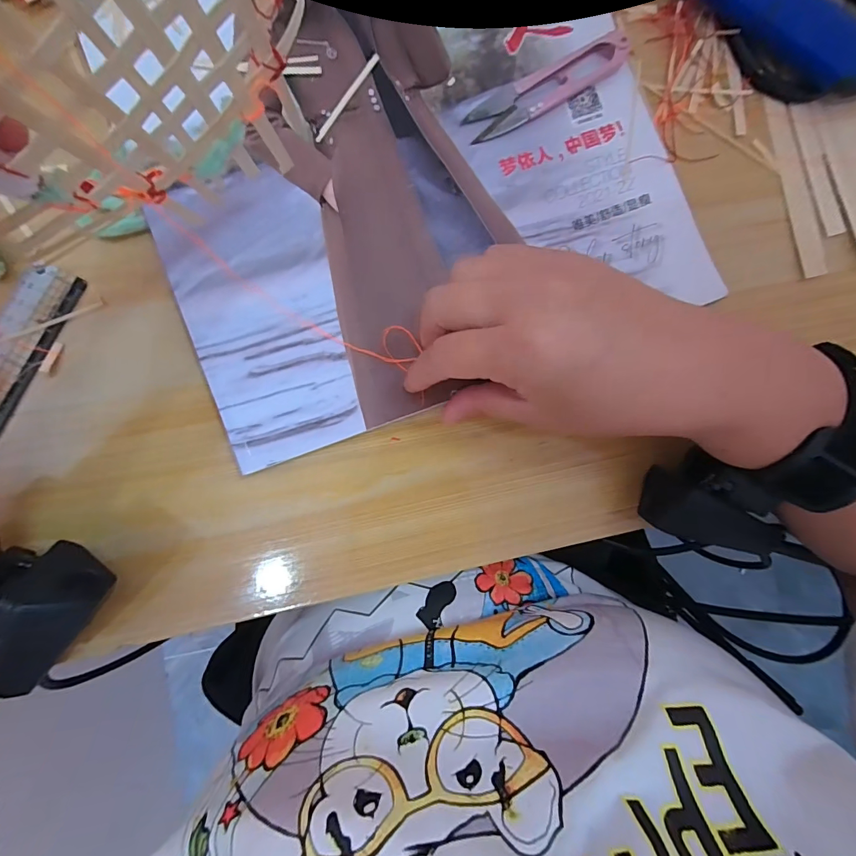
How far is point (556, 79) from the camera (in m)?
0.226
